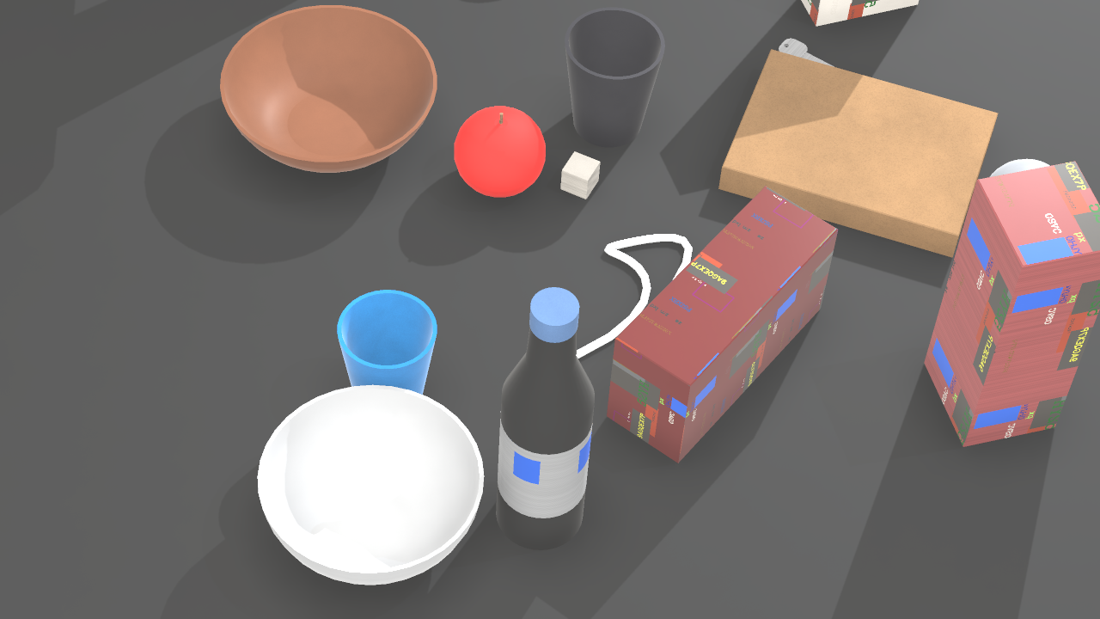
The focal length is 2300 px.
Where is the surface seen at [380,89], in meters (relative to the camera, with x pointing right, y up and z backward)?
(-0.134, 0.173, -1.814)

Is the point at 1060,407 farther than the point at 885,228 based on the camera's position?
No

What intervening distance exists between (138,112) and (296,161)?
16.4 cm

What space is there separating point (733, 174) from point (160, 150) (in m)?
0.44

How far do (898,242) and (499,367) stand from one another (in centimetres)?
32.8

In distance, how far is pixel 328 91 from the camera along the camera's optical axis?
181.7 cm

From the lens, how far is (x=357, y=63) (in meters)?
1.82

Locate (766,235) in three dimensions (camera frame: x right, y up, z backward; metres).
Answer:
(0.153, 0.052, -1.629)

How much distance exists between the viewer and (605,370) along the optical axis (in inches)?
65.57

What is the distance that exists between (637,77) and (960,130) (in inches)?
10.38

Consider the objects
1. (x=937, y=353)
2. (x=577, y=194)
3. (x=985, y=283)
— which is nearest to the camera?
(x=985, y=283)

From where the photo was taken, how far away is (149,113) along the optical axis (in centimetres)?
180.0

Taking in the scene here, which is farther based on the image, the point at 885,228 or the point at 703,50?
the point at 703,50

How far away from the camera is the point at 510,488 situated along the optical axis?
1527mm

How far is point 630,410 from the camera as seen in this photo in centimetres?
161.4

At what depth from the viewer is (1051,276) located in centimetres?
149.5

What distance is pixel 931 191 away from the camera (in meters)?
1.75
